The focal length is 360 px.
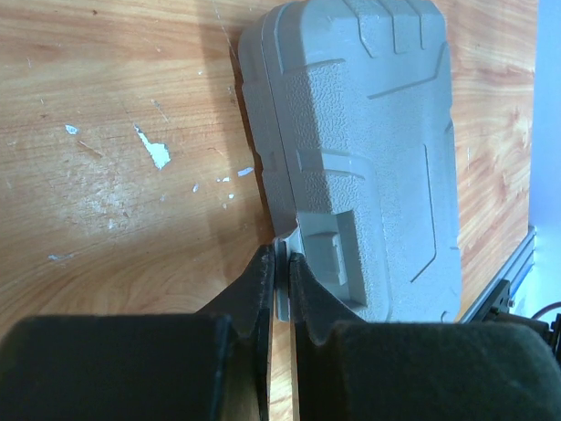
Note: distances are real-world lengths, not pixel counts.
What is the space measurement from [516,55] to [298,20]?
0.476 m

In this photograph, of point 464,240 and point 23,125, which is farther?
point 464,240

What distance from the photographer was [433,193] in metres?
0.195

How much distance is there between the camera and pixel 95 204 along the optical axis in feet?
0.383

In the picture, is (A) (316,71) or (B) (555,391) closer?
(B) (555,391)

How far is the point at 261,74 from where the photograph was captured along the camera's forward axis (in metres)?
0.135

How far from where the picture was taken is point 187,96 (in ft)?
0.448

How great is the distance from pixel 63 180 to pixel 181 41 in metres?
0.066

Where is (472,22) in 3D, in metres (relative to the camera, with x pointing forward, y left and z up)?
(0.338, -0.184, 0.181)

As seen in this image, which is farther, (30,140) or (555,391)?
(30,140)

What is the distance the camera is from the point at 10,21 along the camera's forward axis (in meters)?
0.098

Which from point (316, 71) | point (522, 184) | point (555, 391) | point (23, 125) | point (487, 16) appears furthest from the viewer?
point (522, 184)

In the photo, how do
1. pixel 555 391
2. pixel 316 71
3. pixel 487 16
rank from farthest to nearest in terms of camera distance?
pixel 487 16 → pixel 316 71 → pixel 555 391

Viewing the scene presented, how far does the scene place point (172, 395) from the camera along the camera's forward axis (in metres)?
0.029

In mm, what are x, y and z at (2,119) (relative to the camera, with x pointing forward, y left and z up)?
(98, 77, 25)

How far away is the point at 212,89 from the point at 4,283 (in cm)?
9.7

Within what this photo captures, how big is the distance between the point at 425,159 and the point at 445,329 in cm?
16.7

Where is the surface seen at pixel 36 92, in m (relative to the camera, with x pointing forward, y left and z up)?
(0.103, 0.071, 0.034)

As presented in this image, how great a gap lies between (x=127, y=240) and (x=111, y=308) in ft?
0.078

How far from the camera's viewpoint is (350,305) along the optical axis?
0.153m

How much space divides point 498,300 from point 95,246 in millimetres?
505

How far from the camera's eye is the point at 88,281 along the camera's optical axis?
117mm

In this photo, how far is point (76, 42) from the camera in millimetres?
109
